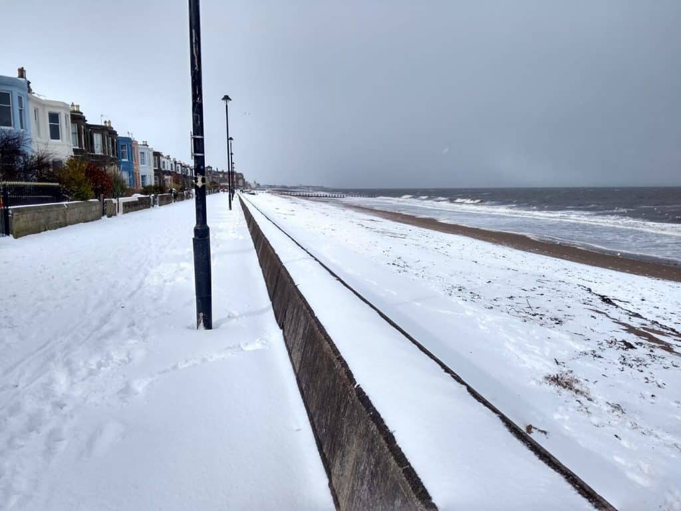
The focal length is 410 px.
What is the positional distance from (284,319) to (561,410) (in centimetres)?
336

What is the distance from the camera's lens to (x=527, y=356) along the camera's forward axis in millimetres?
5305

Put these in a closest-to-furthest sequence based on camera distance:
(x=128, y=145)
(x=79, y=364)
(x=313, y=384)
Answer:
(x=313, y=384), (x=79, y=364), (x=128, y=145)

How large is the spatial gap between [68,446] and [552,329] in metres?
6.42

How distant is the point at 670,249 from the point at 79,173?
2852cm

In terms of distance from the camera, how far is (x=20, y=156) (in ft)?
72.3

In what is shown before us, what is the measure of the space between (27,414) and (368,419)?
9.89ft

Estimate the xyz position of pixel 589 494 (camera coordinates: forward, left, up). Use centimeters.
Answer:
(184, -111, -106)

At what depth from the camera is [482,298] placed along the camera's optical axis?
27.2 feet

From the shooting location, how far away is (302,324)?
4.54 m

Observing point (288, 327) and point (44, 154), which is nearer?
point (288, 327)

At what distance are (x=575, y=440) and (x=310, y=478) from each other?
2.30m

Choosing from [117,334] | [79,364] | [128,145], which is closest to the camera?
[79,364]

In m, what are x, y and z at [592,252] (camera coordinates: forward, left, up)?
(18.62, -11.33, 0.13)

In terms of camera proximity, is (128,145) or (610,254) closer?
(610,254)

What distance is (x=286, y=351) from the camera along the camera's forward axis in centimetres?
493

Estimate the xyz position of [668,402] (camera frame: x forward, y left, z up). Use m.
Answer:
(4.44, -3.51, -1.57)

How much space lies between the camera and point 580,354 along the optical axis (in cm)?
556

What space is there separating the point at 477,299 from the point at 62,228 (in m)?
16.3

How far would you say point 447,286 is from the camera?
905 cm

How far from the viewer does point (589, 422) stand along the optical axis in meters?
3.83

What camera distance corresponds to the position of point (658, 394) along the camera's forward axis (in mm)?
4625

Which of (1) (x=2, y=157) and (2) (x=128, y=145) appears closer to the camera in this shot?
(1) (x=2, y=157)
